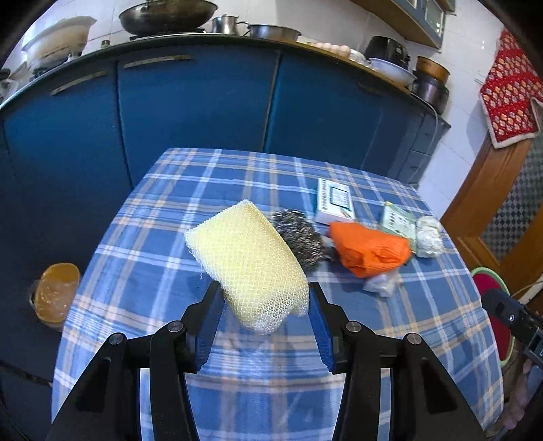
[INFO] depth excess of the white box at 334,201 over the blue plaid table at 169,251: 7 centimetres.
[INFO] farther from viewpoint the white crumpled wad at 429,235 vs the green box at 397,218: The green box.
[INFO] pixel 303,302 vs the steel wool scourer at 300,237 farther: The steel wool scourer at 300,237.
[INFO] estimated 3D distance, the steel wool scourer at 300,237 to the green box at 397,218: 17 centimetres.
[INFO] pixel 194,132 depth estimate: 45 centimetres.
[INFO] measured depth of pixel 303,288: 11 centimetres.
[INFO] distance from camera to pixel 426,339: 16 centimetres.
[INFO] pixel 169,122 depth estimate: 40 centimetres.
